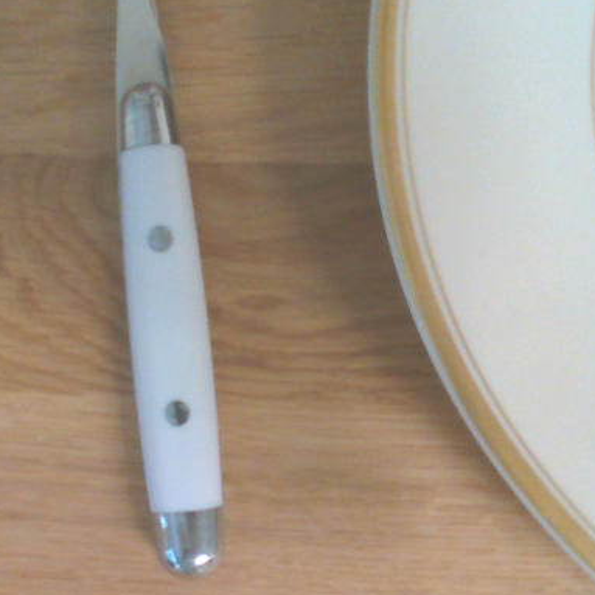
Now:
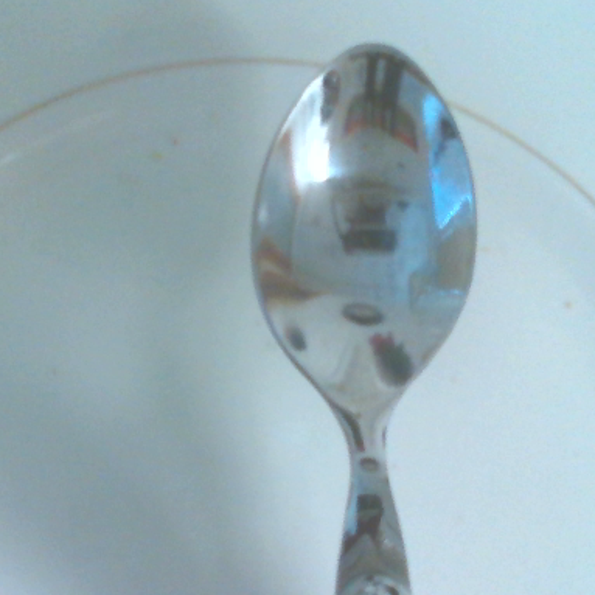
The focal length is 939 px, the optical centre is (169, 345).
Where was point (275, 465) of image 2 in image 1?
out of view
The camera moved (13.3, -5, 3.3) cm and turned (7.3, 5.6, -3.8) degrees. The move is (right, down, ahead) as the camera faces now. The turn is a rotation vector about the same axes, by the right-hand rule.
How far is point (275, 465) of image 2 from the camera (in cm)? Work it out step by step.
Match in image 1: out of view, so can't triangulate
Estimated depth ≈ 16.9 cm
